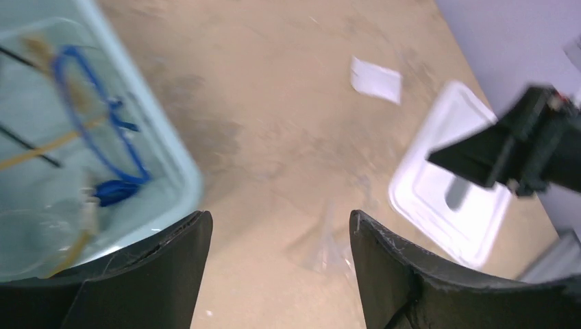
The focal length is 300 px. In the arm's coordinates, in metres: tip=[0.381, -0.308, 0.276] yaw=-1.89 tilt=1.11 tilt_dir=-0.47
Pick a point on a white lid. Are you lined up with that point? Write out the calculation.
White lid: at (449, 206)
Going straight down, the gripper lands at: (230, 234)
Error right in the image ≈ 0.352 m
Error up in the image ≈ 0.048 m
Image right, in the arm's axes = (cos(yaw), sin(yaw)) = (cos(-1.89), sin(-1.89)) = (-0.314, -0.949)
Image up, in the arm's axes = (-sin(yaw), cos(yaw)) = (0.949, -0.314)
Move = error right × image right + error up × image up = 0.352 × (-0.314, -0.949) + 0.048 × (0.949, -0.314) = (-0.065, -0.349) m
Target = tip + move = (0.381, -0.308) + (-0.065, -0.349) = (0.316, -0.657) m
Length of the move = √((-0.065)² + (-0.349)²) = 0.355 m
Lined up (within 0.02 m)? 0.355 ≥ 0.02, so no
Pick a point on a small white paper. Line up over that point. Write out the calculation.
Small white paper: at (376, 80)
Going straight down, the gripper lands at: (230, 234)
Error right in the image ≈ 0.231 m
Error up in the image ≈ 0.260 m
Image right, in the arm's axes = (cos(yaw), sin(yaw)) = (cos(-1.89), sin(-1.89)) = (-0.314, -0.949)
Image up, in the arm's axes = (-sin(yaw), cos(yaw)) = (0.949, -0.314)
Move = error right × image right + error up × image up = 0.231 × (-0.314, -0.949) + 0.260 × (0.949, -0.314) = (0.174, -0.301) m
Target = tip + move = (0.381, -0.308) + (0.174, -0.301) = (0.555, -0.609) m
Length of the move = √(0.174² + (-0.301)²) = 0.348 m
Already lined up (within 0.02 m)? 0.348 ≥ 0.02, so no
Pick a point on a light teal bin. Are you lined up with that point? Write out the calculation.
Light teal bin: at (179, 156)
Going straight down, the gripper lands at: (230, 234)
Error right in the image ≈ -0.059 m
Error up in the image ≈ 0.057 m
Image right, in the arm's axes = (cos(yaw), sin(yaw)) = (cos(-1.89), sin(-1.89)) = (-0.314, -0.949)
Image up, in the arm's axes = (-sin(yaw), cos(yaw)) = (0.949, -0.314)
Move = error right × image right + error up × image up = -0.059 × (-0.314, -0.949) + 0.057 × (0.949, -0.314) = (0.073, 0.038) m
Target = tip + move = (0.381, -0.308) + (0.073, 0.038) = (0.454, -0.270) m
Length of the move = √(0.073² + 0.038²) = 0.082 m
Lined up (within 0.02 m)? 0.082 ≥ 0.02, so no
